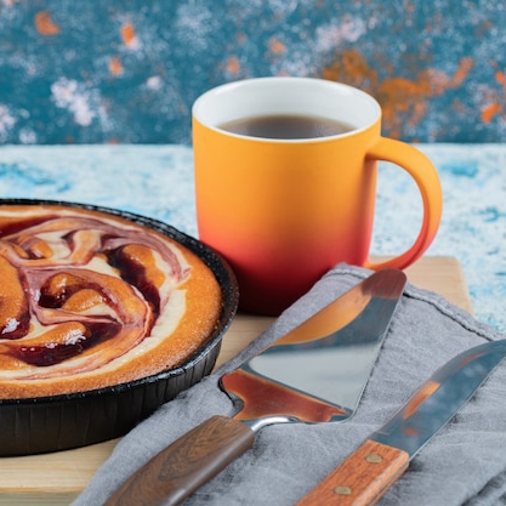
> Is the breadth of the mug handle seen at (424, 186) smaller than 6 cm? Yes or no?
yes
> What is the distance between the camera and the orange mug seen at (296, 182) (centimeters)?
approx. 72.6 cm
